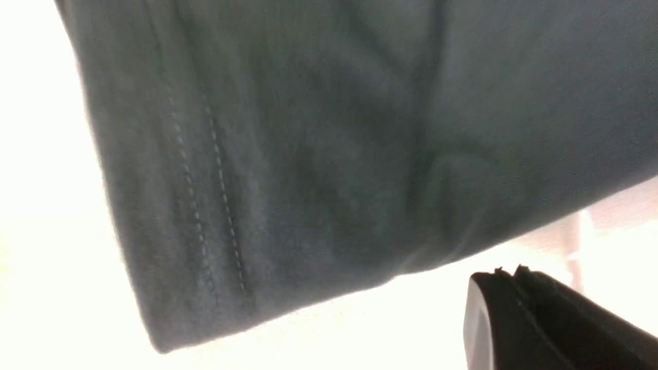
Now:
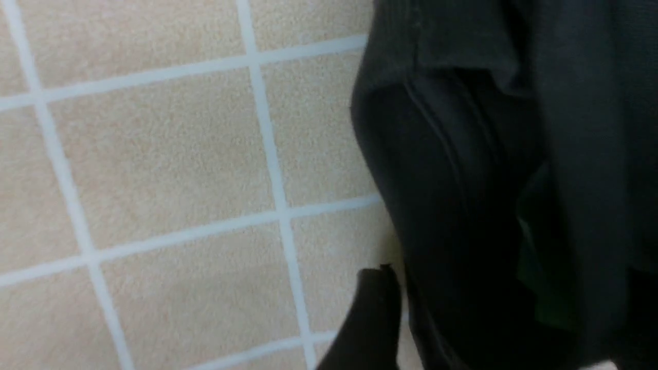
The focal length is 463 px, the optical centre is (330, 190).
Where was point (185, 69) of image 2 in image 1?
out of view
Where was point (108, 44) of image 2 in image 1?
out of view
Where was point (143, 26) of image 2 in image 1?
out of view
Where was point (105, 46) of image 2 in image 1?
out of view
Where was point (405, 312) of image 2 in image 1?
on the gripper
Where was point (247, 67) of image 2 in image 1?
out of view
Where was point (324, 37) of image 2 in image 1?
out of view
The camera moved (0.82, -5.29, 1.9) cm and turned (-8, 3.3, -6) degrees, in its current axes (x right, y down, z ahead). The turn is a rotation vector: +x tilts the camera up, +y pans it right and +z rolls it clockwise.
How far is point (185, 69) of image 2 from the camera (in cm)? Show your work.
Match in image 1: out of view, so can't triangulate
Depth ~ 10.2 cm
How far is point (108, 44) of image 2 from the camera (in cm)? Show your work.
Match in image 1: out of view, so can't triangulate
Depth ~ 10.0 cm
